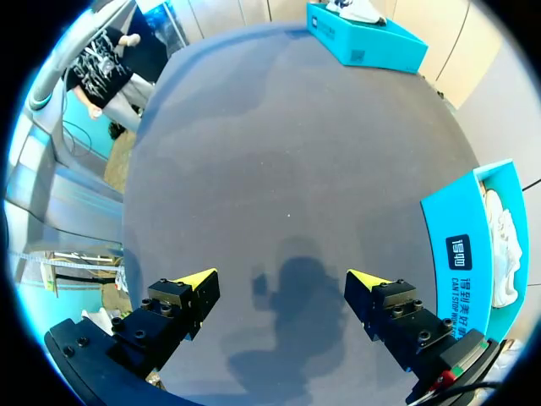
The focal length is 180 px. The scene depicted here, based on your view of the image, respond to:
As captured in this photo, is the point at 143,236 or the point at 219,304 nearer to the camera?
the point at 219,304

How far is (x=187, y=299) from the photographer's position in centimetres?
7.0

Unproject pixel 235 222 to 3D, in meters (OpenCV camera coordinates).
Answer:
(-0.076, 0.023, 0.279)

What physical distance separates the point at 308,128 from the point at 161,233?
0.35 m

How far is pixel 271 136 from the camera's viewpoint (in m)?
0.31

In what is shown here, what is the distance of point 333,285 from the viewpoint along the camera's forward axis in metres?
0.24

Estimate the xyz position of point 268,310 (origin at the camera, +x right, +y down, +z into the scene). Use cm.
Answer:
(-2.2, 15.8, 24.1)

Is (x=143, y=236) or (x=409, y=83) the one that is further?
(x=409, y=83)

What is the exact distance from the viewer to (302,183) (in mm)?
285

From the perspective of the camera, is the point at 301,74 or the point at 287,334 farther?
the point at 301,74

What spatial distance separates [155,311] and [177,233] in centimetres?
26.3

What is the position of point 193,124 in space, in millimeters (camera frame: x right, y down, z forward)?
(-206, -193, 343)

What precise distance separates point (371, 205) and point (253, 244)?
20.0cm

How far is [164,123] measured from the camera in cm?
36.1

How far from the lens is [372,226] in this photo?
25.8 centimetres

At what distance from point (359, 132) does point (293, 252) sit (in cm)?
25.4

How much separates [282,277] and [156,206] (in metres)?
0.28

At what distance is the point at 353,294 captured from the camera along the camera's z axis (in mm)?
82

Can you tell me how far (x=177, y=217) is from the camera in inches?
11.43

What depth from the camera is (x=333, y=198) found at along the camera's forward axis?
27.5cm

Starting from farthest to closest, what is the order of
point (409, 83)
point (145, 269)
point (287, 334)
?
point (409, 83) > point (145, 269) > point (287, 334)

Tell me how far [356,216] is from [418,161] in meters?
0.20

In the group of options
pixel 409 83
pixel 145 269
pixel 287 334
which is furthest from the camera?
pixel 409 83
